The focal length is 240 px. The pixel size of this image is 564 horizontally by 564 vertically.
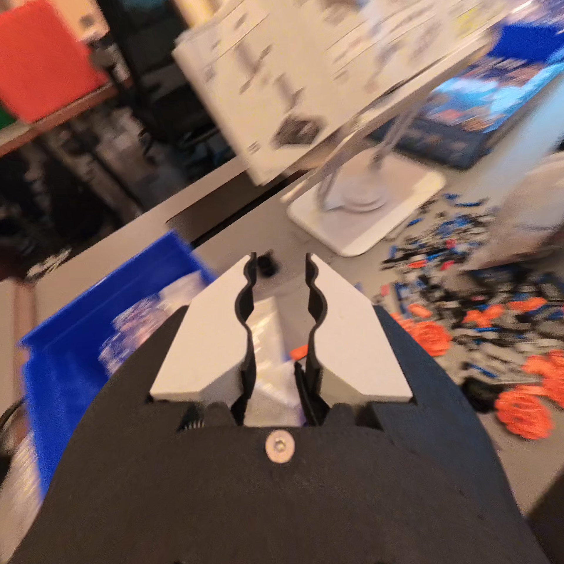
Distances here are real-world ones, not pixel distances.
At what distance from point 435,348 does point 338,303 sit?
0.237 meters

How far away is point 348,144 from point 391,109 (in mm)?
54

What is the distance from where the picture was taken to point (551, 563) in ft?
0.578

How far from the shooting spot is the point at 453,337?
0.904 feet

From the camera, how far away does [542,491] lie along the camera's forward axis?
205 mm

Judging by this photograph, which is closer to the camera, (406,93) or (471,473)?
(471,473)

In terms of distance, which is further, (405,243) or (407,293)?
(405,243)

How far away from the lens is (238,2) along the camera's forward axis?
0.189 meters

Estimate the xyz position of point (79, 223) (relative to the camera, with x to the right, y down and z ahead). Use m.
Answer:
(-1.395, -0.404, 1.632)

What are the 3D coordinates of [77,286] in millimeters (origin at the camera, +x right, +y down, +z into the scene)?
(-383, 8, 442)

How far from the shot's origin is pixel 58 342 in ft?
0.967

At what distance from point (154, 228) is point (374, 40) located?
1.475 feet

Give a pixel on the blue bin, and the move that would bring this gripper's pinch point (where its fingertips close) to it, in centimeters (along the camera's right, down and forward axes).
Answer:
[61,351], offset (-28.1, 10.4, 15.0)

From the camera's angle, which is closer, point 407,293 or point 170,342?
point 170,342

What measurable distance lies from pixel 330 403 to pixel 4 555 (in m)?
0.405

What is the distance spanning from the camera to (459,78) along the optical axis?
1.401 ft

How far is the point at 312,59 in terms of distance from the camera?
0.670 ft

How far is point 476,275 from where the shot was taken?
30.4 cm
